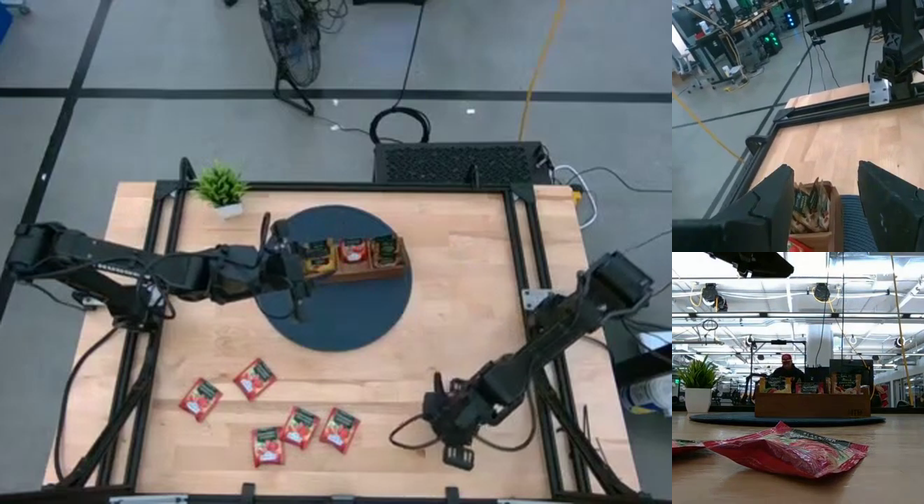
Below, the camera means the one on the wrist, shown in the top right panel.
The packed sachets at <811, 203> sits 26 cm from the gripper's fingertips.
